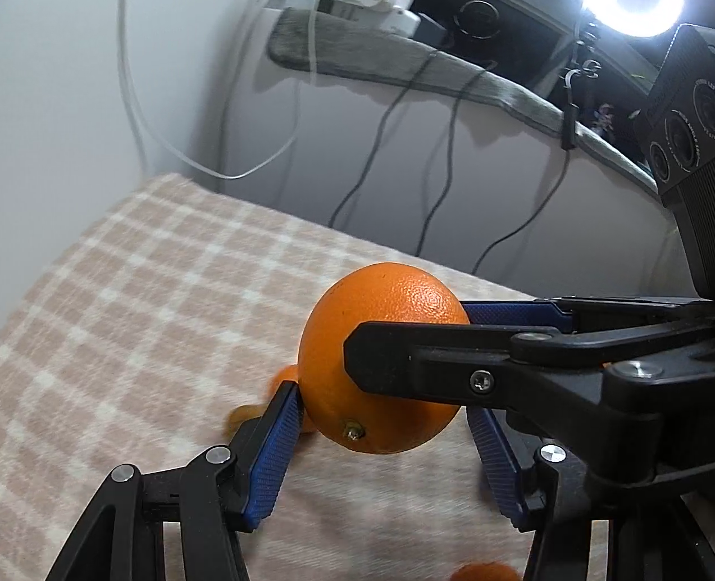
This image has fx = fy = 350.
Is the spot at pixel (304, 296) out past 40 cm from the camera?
no
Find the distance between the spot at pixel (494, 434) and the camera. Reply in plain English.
Close to 8.5 cm.
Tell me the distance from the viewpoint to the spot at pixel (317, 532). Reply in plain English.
Approximately 13.6 cm.
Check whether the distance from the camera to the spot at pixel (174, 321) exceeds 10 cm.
yes
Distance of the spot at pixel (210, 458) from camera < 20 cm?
yes
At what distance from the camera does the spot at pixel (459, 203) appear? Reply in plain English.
Around 48.8 cm.
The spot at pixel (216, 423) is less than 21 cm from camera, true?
yes
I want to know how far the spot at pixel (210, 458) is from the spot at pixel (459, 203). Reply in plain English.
48.6 cm or so.
